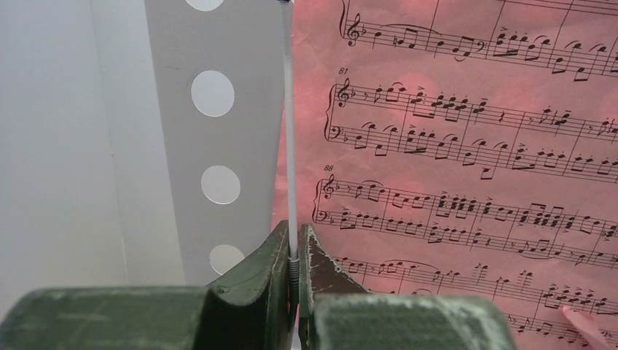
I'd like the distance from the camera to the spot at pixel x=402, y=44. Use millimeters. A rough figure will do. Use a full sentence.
The spot at pixel x=402, y=44 has a depth from the camera of 143 mm.
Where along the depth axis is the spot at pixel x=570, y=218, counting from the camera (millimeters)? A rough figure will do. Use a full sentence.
From the viewpoint of this photo, the spot at pixel x=570, y=218 is 155 mm away.
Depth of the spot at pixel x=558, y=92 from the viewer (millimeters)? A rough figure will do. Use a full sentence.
The z-distance from the camera to the spot at pixel x=558, y=92 is 141 mm.
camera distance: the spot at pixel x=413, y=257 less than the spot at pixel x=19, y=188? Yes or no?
Yes
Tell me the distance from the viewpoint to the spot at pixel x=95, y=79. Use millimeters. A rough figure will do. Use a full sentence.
Looking through the camera, the spot at pixel x=95, y=79 is about 524 mm away.
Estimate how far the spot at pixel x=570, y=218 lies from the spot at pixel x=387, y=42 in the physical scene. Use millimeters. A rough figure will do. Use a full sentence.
distance from the spot at pixel x=387, y=42 to the spot at pixel x=570, y=218 is roughly 125 mm
